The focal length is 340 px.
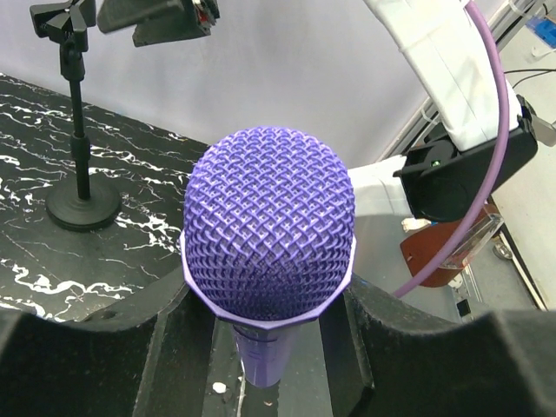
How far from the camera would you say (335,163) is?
3.32 inches

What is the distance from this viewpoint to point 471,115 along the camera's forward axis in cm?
30.4

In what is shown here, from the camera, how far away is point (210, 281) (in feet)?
0.268

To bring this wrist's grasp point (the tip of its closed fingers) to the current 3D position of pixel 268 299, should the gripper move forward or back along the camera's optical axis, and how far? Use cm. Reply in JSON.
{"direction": "back", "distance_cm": 7.0}

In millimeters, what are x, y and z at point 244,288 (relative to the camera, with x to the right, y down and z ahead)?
(-6, 18, 78)

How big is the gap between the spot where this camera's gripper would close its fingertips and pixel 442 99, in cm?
25.5

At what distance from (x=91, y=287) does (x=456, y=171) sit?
0.481 meters

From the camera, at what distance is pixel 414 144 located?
707 millimetres

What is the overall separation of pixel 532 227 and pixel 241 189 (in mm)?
2768

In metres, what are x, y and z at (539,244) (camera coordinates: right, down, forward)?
(1.731, 0.214, 2.167)

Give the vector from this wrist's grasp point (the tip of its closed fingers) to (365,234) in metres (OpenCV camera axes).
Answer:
(0.209, 0.034, 0.602)

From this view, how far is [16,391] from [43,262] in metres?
0.535

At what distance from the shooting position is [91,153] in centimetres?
62.5

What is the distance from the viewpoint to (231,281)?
0.256 ft

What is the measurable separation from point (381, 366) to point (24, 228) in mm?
580

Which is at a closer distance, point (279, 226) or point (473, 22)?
point (279, 226)

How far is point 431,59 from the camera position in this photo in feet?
0.974

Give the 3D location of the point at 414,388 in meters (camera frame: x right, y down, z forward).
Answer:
(0.024, 0.030, 0.056)

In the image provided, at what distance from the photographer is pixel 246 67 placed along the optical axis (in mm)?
645

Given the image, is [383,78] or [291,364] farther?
[383,78]

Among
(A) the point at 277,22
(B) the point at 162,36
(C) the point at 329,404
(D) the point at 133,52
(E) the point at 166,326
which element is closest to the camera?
(E) the point at 166,326

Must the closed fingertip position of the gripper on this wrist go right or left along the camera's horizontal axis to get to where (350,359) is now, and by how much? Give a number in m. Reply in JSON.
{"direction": "right", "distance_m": 0.022}

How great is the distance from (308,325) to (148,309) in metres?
0.524

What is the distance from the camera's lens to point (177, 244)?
57.1 cm

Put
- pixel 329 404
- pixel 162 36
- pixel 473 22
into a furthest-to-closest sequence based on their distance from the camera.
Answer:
pixel 329 404
pixel 162 36
pixel 473 22

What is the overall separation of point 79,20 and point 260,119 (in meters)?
0.432

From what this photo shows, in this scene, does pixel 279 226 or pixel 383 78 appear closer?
pixel 279 226
